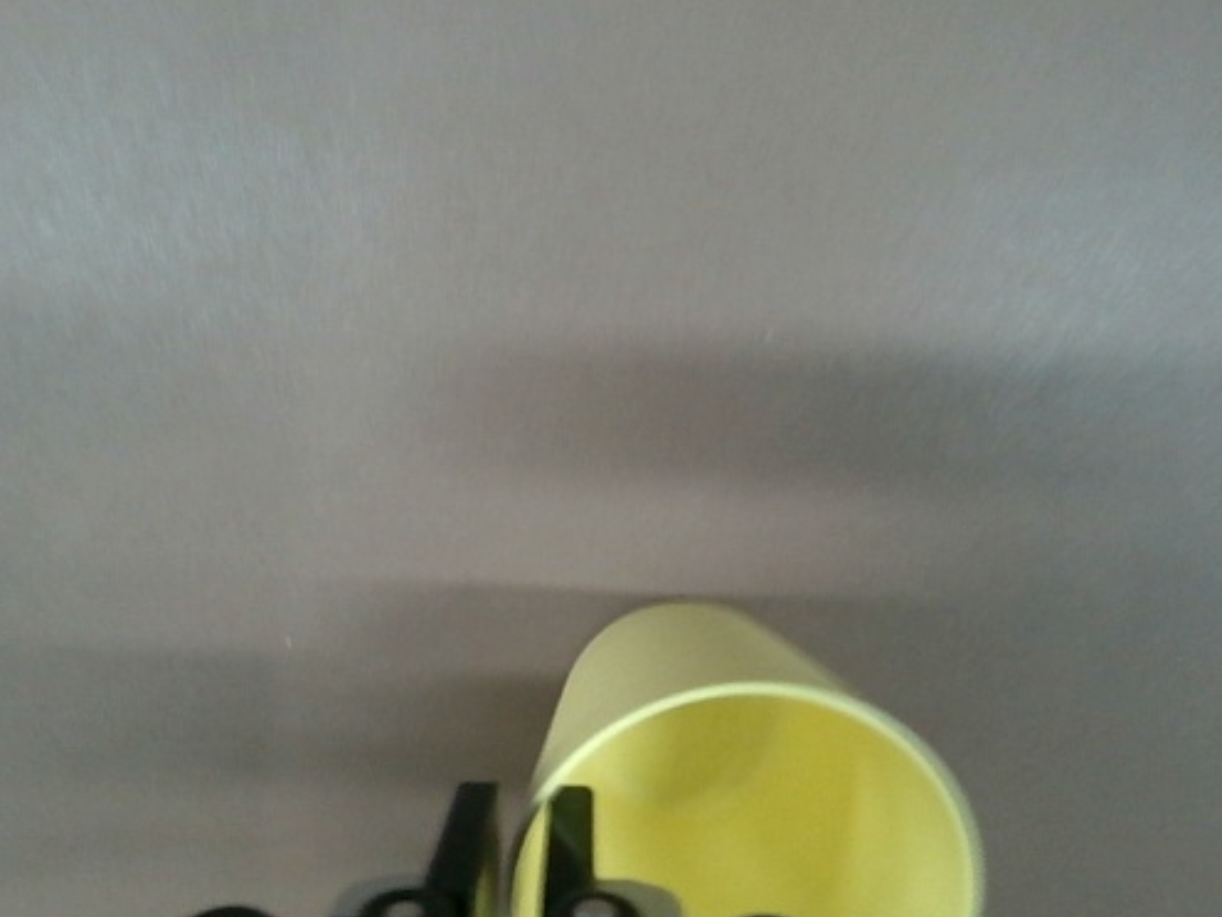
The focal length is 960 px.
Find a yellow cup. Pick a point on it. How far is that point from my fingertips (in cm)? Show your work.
Where the fingertips would meet: pixel (521, 877), depth: about 16.4 cm
Yellow cup: pixel (757, 790), depth: about 22.9 cm
Forward = object depth - fingertip depth = 22.9 - 16.4 = 6.5 cm
Right of the fingertips: about 5.3 cm
Down from the fingertips: about 0.4 cm
Total distance = sqrt(forward^2 + right^2 + down^2) = sqrt(6.5^2 + 5.3^2 + 0.4^2) = 8.4 cm
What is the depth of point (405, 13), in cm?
19.9
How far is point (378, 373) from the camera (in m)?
0.215
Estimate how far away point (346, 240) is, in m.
0.208
